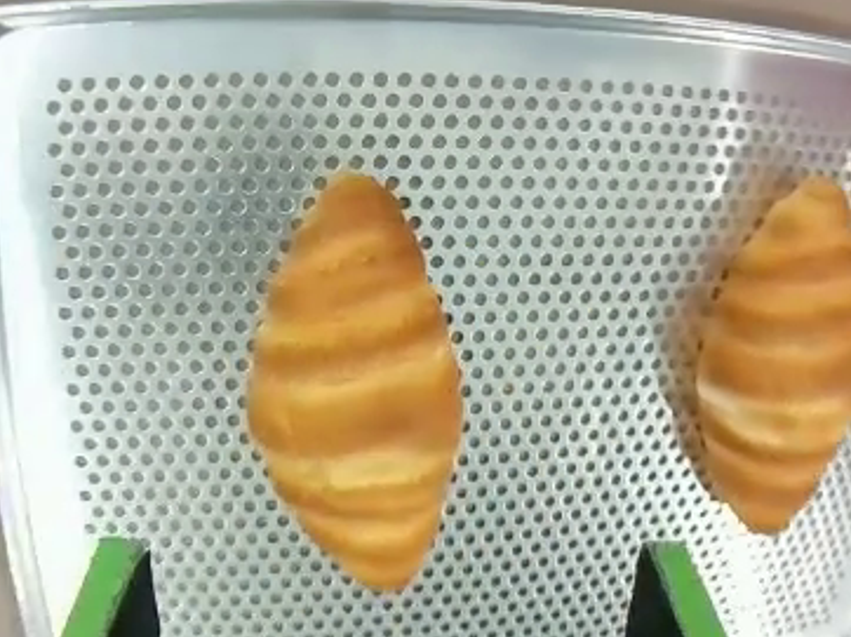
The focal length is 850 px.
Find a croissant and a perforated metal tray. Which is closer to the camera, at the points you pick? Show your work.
Croissant: pixel (356, 403), depth ≈ 25.4 cm
Perforated metal tray: pixel (581, 161), depth ≈ 29.6 cm
Compare the depths: 25.4 < 29.6
Closer to the camera: croissant
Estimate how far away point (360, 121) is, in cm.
28.3
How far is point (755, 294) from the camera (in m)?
0.294
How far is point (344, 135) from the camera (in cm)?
28.0
